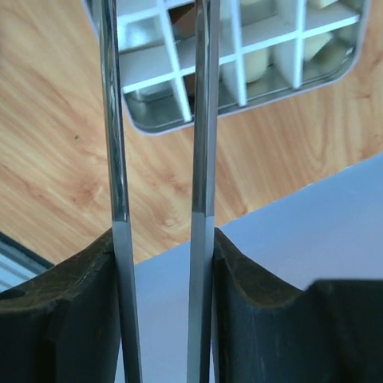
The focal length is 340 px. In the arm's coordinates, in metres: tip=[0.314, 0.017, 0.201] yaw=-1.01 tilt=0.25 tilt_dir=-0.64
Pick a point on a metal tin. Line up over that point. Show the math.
Metal tin: pixel (293, 90)
Where the gripper would land: (128, 84)
Error right in the image ≈ 0.130 m
Error up in the image ≈ -0.021 m
Image right, in the arm's axes = (cos(yaw), sin(yaw)) = (cos(-1.01), sin(-1.01)) = (0.532, -0.847)
Image up, in the arm's axes = (-sin(yaw), cos(yaw)) = (0.847, 0.532)
Move = error right × image right + error up × image up = 0.130 × (0.532, -0.847) + (-0.021) × (0.847, 0.532) = (0.051, -0.121) m
Goal = tip + move = (0.314, 0.017) + (0.051, -0.121) = (0.365, -0.104) m
Distance to move = √(0.051² + (-0.121)²) = 0.131 m
Lined up to begin with (within 0.02 m)? 0.131 ≥ 0.02, so no
